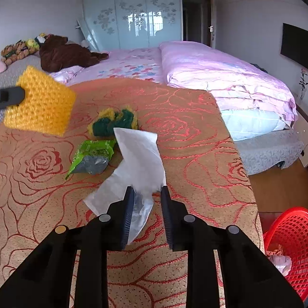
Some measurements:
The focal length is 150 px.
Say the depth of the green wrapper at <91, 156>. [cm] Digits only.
13.3
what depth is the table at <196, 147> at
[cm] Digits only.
17.6
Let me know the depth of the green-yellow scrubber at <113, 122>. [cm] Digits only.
17.3
